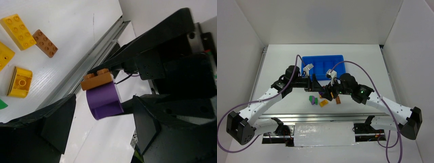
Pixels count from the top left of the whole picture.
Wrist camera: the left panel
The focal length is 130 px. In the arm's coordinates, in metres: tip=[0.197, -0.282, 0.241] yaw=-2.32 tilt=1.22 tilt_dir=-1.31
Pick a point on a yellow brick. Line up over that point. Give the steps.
Yellow brick: pixel (17, 30)
Spot straight below the gripper: (102, 97)
Gap right in the picture ≈ -0.011 m
Gap up in the picture ≈ 0.122 m
Picture right, in the arm's axes = (cos(yaw), sin(yaw)) = (cos(-2.32), sin(-2.32)) = (-0.681, -0.732)
Picture up, in the arm's axes = (-sin(yaw), cos(yaw)) = (0.732, -0.681)
Move = gap right * picture right + gap up * picture up = -0.011 * (-0.681, -0.732) + 0.122 * (0.732, -0.681) = (0.097, -0.075) m
Goal = tip + move = (0.197, -0.282) + (0.097, -0.075) = (0.294, -0.357) m
Length of the move = sqrt(0.097^2 + (-0.075)^2) = 0.123 m
Lined up to begin with (within 0.02 m)? 0.123 >= 0.02, so no
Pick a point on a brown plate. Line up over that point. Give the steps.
Brown plate: pixel (45, 43)
Spot straight below the gripper: (102, 97)
Gap right in the picture ≈ 0.054 m (measured in the arm's xy plane; from this camera angle, the point appears left of the landing spot)
Gap up in the picture ≈ 0.117 m
Picture right, in the arm's axes = (cos(yaw), sin(yaw)) = (cos(-2.32), sin(-2.32)) = (-0.681, -0.732)
Picture up, in the arm's axes = (-sin(yaw), cos(yaw)) = (0.732, -0.681)
Move = gap right * picture right + gap up * picture up = 0.054 * (-0.681, -0.732) + 0.117 * (0.732, -0.681) = (0.049, -0.119) m
Goal = tip + move = (0.197, -0.282) + (0.049, -0.119) = (0.246, -0.401) m
Length of the move = sqrt(0.049^2 + (-0.119)^2) = 0.129 m
Lined up to begin with (within 0.02 m)? 0.129 >= 0.02, so no
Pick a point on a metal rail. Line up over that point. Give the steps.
Metal rail: pixel (92, 57)
Spot straight below the gripper: (102, 97)
Gap right in the picture ≈ 0.241 m (measured in the arm's xy plane; from this camera angle, the point appears left of the landing spot)
Gap up in the picture ≈ 0.117 m
Picture right, in the arm's axes = (cos(yaw), sin(yaw)) = (cos(-2.32), sin(-2.32)) = (-0.681, -0.732)
Picture up, in the arm's axes = (-sin(yaw), cos(yaw)) = (0.732, -0.681)
Move = gap right * picture right + gap up * picture up = 0.241 * (-0.681, -0.732) + 0.117 * (0.732, -0.681) = (-0.078, -0.256) m
Goal = tip + move = (0.197, -0.282) + (-0.078, -0.256) = (0.119, -0.538) m
Length of the move = sqrt((-0.078)^2 + (-0.256)^2) = 0.268 m
Lined up to begin with (within 0.02 m)? 0.268 >= 0.02, so no
